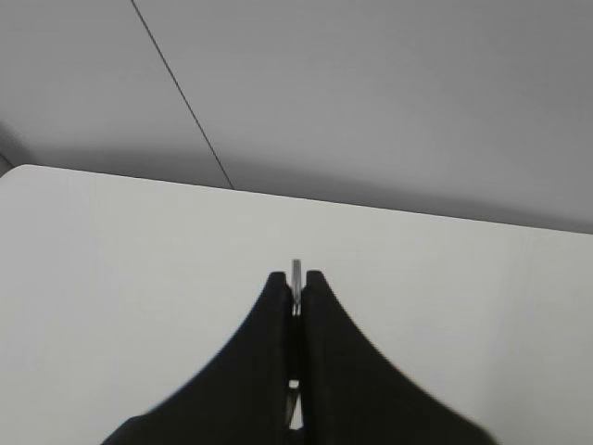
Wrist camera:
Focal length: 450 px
Which is more close to camera, the spot at x=553, y=66 or the spot at x=393, y=409? The spot at x=393, y=409.
When you look at this photo, can you tell me which of the two, the spot at x=63, y=347 or the spot at x=493, y=74, is positioned farther away from the camera that took it? The spot at x=63, y=347.
From where this photo was taken, how far away is the spot at x=100, y=283? 48.0 cm.
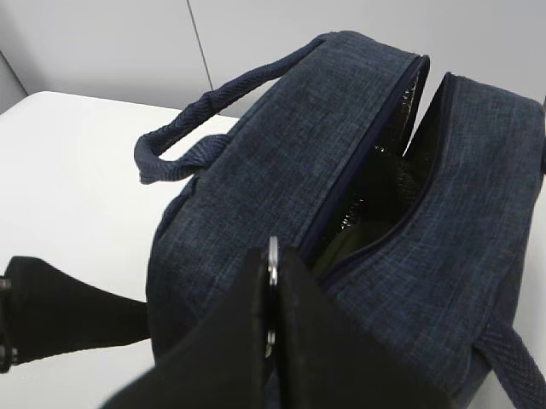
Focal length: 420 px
Which is more close to camera, the spot at x=109, y=140 or the spot at x=430, y=35? The spot at x=430, y=35.
When you look at this photo, can you tell me which of the two, the spot at x=256, y=331 or the spot at x=134, y=90, is positioned farther away from the camera that took it? The spot at x=134, y=90.
From where this photo was taken, how far away is the spot at x=518, y=68? 45.1 cm.
